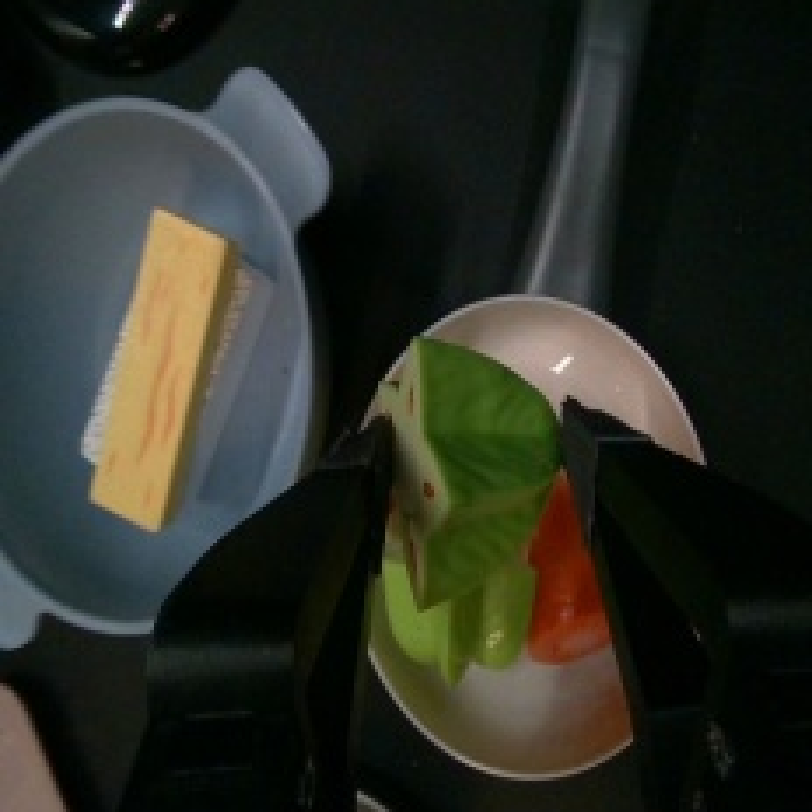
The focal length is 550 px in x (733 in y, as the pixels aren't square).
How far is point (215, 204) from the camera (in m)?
0.185
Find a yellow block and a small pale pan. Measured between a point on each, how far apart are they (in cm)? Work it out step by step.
Yellow block: at (155, 365), depth ≈ 16.3 cm
Small pale pan: at (635, 383), depth ≈ 17.4 cm
Offset across the image ≈ 14.6 cm
Depth offset = 17.4 − 16.3 = 1.1 cm
Distance = √(offset across the image² + depth offset²) = √(14.6² + 1.1²) = 14.6 cm
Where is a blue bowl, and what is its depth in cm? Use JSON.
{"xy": [106, 225], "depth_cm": 18.3}
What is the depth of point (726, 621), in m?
0.072
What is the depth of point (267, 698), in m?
0.070
